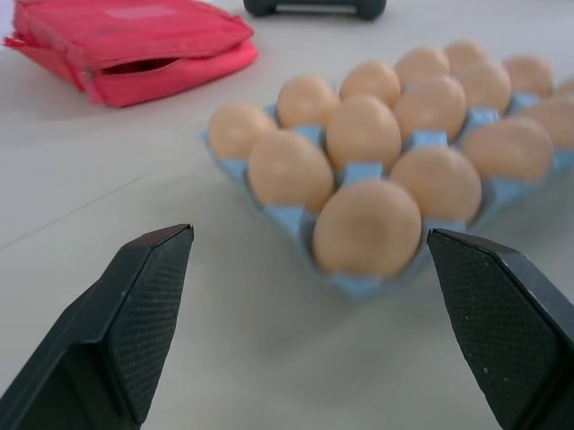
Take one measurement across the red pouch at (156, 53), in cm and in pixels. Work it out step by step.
Physical size ≈ 25.9 cm
Edge pixels: (22, 53), (256, 53)
Size in the image = 256 - 22 = 234 px
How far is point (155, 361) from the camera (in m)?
0.073
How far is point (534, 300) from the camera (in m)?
0.062
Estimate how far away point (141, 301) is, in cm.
6.7
